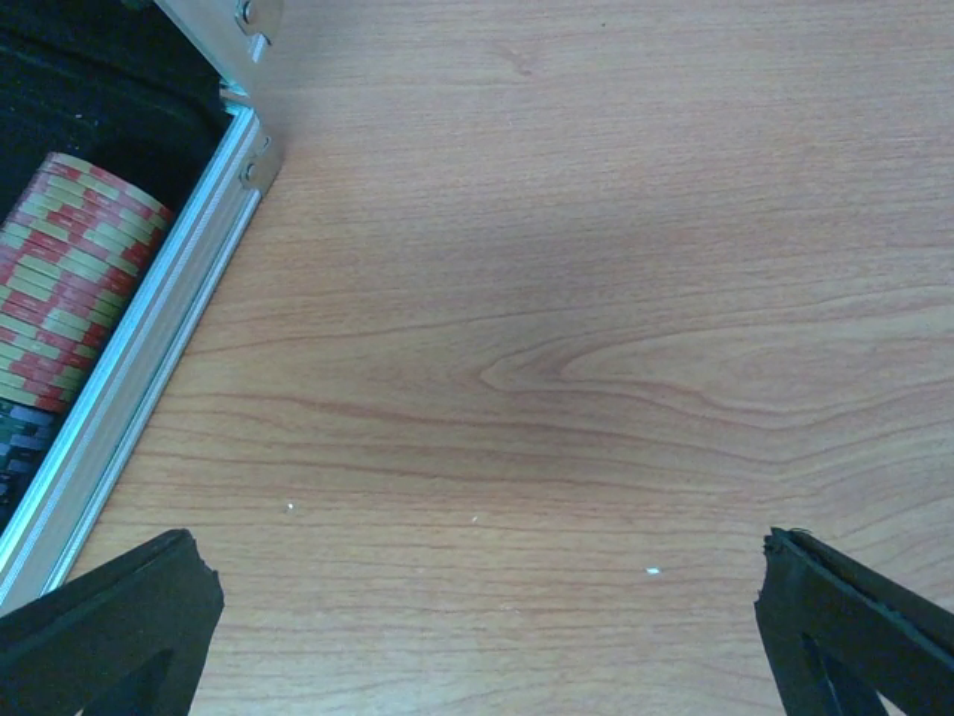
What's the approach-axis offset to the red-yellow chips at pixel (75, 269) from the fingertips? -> About 8.3 centimetres
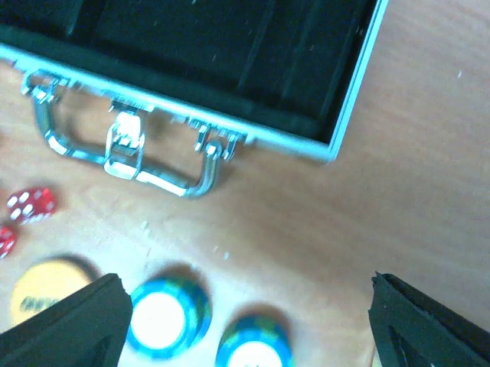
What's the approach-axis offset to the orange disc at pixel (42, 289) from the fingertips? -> About 5.0 centimetres
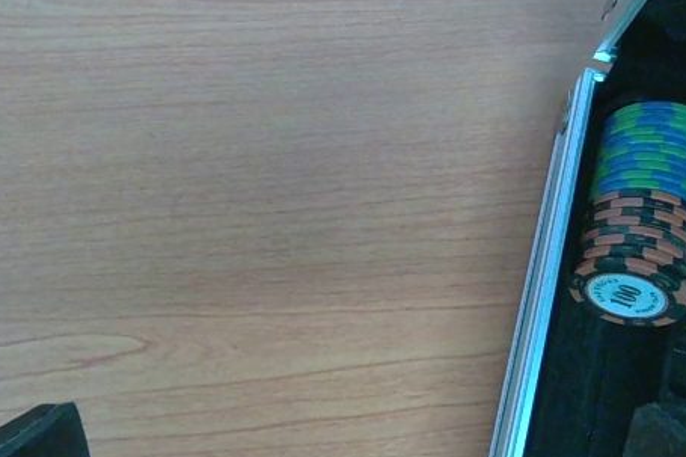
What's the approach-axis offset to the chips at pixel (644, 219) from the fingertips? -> About 11.1 centimetres
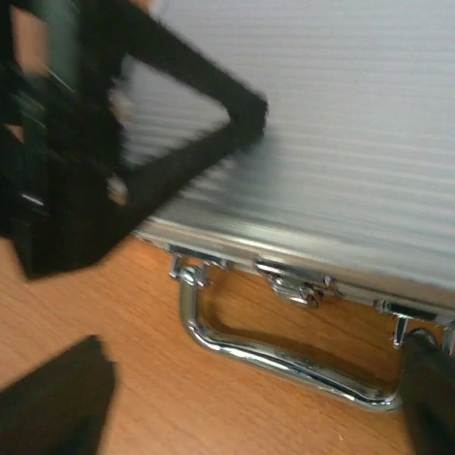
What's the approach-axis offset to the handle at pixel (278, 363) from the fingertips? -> About 4.7 centimetres
